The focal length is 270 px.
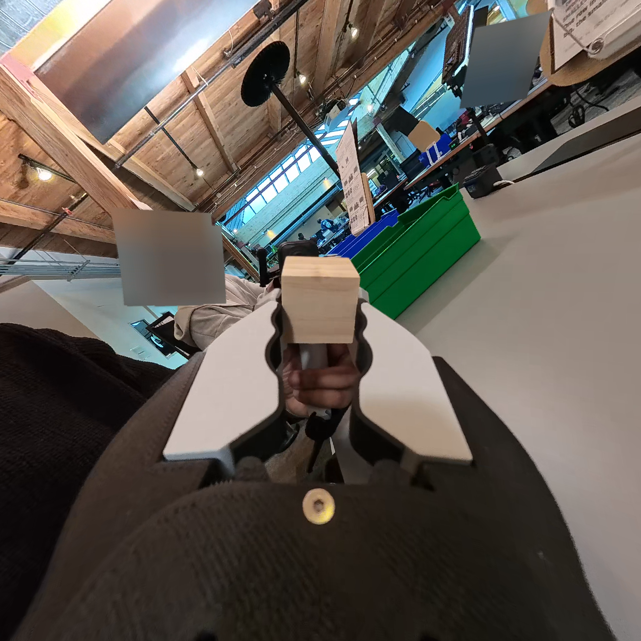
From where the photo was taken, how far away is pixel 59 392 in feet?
0.905

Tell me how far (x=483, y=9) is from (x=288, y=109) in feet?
3.845

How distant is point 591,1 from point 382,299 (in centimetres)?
36.3

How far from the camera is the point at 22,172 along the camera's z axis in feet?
9.113

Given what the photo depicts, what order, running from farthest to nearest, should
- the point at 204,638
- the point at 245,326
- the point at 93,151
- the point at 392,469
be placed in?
1. the point at 93,151
2. the point at 245,326
3. the point at 392,469
4. the point at 204,638

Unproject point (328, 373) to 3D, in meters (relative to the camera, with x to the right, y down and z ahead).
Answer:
(0.006, 0.045, 0.230)

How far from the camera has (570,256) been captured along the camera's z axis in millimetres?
274

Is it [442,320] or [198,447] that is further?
[442,320]

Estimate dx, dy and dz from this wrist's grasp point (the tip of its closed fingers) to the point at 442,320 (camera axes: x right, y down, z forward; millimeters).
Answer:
(159, 7, 203)

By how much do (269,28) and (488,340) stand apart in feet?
14.187

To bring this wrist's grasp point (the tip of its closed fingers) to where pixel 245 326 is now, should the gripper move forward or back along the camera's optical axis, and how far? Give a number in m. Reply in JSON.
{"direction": "back", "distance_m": 0.038}

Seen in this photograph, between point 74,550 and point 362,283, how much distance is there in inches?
15.90

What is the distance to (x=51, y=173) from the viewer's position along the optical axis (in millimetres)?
2816

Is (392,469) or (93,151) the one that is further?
(93,151)

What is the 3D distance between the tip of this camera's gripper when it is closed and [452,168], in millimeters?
2935

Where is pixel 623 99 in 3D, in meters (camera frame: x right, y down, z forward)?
(2.800, -2.036, 2.483)

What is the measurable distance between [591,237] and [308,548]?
0.382 m

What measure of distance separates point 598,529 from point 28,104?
2.716 meters

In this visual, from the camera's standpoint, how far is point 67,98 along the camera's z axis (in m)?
1.819

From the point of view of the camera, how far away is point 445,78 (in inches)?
63.47

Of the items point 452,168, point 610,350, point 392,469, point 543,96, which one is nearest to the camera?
point 392,469

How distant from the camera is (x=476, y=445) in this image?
0.217ft

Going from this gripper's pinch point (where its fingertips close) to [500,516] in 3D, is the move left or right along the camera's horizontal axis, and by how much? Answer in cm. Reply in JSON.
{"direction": "right", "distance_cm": 3.6}

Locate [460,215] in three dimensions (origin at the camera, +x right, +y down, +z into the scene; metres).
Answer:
(0.230, -0.173, 0.443)

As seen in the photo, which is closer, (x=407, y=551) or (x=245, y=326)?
(x=407, y=551)

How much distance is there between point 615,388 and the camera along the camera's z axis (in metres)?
0.159

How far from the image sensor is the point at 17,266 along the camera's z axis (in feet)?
9.883
